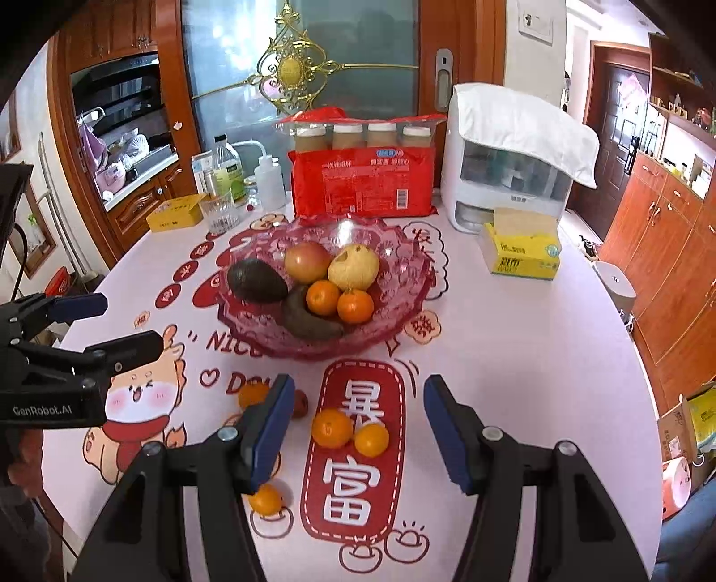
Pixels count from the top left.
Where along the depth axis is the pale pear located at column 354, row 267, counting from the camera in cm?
34.6 centimeters

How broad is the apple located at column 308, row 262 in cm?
6.6 centimeters

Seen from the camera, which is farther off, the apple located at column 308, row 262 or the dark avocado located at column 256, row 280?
the apple

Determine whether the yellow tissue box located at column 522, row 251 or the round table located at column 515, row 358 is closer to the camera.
the round table

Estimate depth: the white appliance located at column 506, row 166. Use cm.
38.6 centimeters

